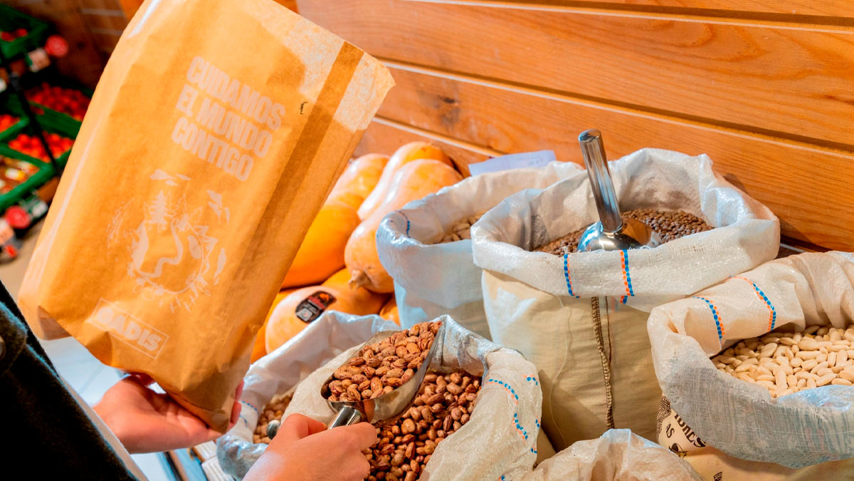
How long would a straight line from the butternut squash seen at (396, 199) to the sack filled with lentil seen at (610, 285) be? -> Roughly 55.1 cm in a straight line.
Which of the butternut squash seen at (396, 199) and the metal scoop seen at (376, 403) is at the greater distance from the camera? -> It would be the butternut squash.
